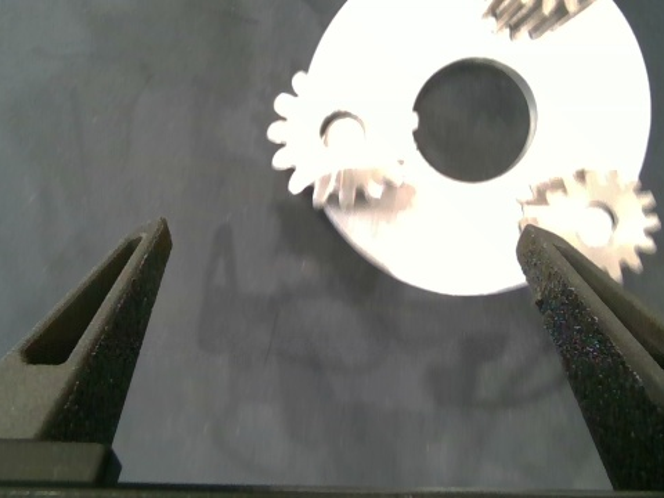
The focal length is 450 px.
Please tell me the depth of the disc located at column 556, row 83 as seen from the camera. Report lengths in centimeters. The camera is 18.7 cm from the disc located at column 556, row 83.
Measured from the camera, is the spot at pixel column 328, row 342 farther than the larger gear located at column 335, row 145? yes
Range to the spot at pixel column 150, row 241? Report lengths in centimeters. Looks like 10.8 cm.
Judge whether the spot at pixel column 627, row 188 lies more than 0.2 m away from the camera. no
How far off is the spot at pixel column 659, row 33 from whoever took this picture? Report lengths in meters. Somewhere near 0.192 m.
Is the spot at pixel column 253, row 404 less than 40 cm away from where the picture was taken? yes
